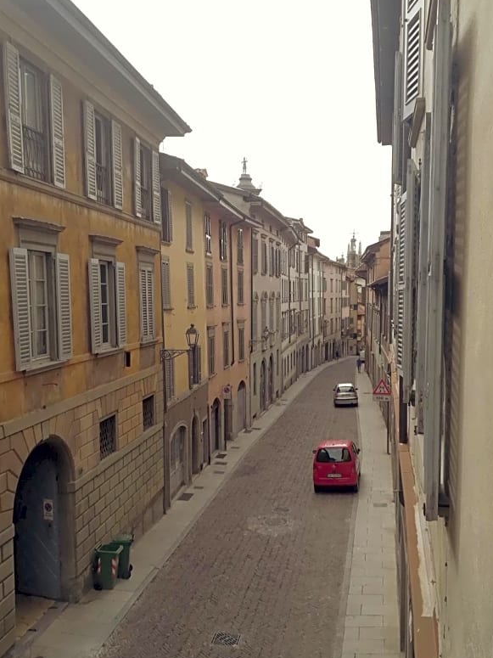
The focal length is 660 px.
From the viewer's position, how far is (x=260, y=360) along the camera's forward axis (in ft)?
124

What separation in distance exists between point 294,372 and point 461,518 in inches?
2072

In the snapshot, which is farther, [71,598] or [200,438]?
[200,438]

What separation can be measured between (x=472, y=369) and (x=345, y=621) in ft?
35.8

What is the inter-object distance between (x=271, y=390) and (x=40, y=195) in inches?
1249

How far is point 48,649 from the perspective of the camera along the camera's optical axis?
11338 millimetres

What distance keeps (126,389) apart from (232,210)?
44.2 ft

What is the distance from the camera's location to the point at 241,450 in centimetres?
2824

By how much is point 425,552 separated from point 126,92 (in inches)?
504

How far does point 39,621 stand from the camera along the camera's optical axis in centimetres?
1237

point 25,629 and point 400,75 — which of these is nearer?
point 400,75

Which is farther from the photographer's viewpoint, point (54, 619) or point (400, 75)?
point (54, 619)

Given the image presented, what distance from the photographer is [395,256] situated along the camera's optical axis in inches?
527

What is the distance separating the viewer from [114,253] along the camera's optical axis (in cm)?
1527

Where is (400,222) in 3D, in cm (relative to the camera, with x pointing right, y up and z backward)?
(247, 169, -1059)

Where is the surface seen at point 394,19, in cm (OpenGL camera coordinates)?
(349, 728, -1579)

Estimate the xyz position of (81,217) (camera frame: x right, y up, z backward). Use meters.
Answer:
(-3.35, 2.24, -13.53)

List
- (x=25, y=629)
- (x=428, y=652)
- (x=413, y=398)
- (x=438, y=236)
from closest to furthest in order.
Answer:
(x=438, y=236) → (x=428, y=652) → (x=413, y=398) → (x=25, y=629)

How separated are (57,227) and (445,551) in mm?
9880

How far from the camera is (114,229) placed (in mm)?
15399

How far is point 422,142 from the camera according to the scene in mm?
5493

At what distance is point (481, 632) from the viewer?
2527mm

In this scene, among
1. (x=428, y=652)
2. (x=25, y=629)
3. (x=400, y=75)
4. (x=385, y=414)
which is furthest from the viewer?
(x=385, y=414)
